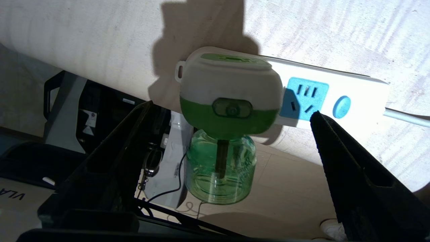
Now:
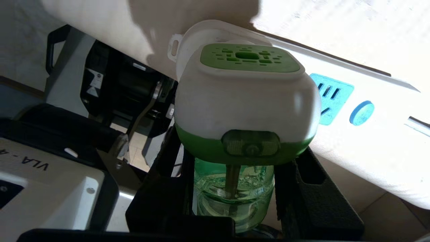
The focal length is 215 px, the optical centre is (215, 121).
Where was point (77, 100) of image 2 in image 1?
[73, 140]
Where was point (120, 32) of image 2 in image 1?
[65, 53]
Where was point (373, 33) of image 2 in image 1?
[278, 21]
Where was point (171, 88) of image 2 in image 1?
[163, 119]
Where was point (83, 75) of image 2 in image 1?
[77, 116]
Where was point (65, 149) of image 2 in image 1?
[43, 178]
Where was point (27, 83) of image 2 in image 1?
[30, 132]
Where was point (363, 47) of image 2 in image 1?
[275, 35]
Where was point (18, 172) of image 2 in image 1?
out of view
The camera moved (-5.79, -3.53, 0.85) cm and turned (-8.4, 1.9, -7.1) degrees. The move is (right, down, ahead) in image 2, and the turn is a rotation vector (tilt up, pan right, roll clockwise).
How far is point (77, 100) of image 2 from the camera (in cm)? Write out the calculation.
In image 1: (73, 140)
Lens distortion: small
With the camera's turn undone = (73, 140) rotated by (8.4, -1.9, 7.1) degrees = (63, 90)
Disparity in x = 63 - 77 = -14 px
Pixels from centre = 63 - 215 = -152 px
Depth = (focal length * move right - pixels from centre * move ahead) / disparity = (215 * (-5.79) - (-152) * 0.85) / (-14) = (-1244.85 - (-129.2)) / (-14) = -1115.65 / (-14) = 79.7 cm
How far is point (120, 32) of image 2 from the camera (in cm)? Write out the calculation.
In image 1: (65, 53)
Lens distortion: small
With the camera's turn undone = (65, 53) rotated by (8.4, -1.9, 7.1) degrees = (56, -7)
Disparity in x = 56 - 120 = -64 px
Pixels from centre = 56 - 215 = -159 px
Depth = (focal length * move right - pixels from centre * move ahead) / disparity = (215 * (-5.79) - (-159) * 0.85) / (-64) = (-1244.85 - (-135.15)) / (-64) = -1109.7 / (-64) = 17.3 cm
